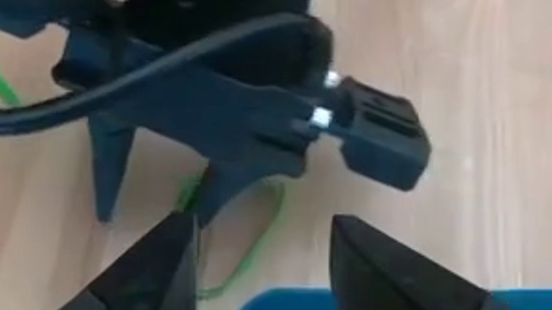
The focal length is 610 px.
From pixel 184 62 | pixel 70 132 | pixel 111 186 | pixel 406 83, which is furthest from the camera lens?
pixel 406 83

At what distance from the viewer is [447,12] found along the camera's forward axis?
0.346m

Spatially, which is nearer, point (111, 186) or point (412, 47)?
point (111, 186)

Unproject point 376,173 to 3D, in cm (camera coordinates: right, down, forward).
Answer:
(3.8, 0.7, 24.3)

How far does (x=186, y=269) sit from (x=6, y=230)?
22.3 centimetres

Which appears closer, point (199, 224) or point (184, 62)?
point (184, 62)

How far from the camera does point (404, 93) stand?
0.321 meters

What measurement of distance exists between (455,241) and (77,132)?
7.39 inches

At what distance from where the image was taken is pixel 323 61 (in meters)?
0.203

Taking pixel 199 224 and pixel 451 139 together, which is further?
pixel 451 139

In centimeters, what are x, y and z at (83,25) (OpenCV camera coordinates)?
(-6.6, -4.5, 20.3)

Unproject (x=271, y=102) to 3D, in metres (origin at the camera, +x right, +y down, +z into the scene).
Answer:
(-0.002, -0.017, 0.193)

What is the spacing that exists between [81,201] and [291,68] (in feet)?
0.465

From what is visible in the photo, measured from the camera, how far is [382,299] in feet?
0.276

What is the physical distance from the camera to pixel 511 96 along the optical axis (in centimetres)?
32.5

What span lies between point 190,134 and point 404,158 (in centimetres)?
8.5

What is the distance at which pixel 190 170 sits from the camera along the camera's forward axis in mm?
295

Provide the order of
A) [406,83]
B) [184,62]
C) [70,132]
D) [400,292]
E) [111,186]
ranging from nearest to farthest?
[400,292] → [184,62] → [111,186] → [70,132] → [406,83]

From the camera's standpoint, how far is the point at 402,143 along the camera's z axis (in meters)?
0.238

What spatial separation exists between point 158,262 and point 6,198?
230mm

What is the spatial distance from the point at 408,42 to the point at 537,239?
11.8 cm

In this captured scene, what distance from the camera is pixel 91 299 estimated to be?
0.070 m

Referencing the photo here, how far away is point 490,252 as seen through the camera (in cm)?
28.9
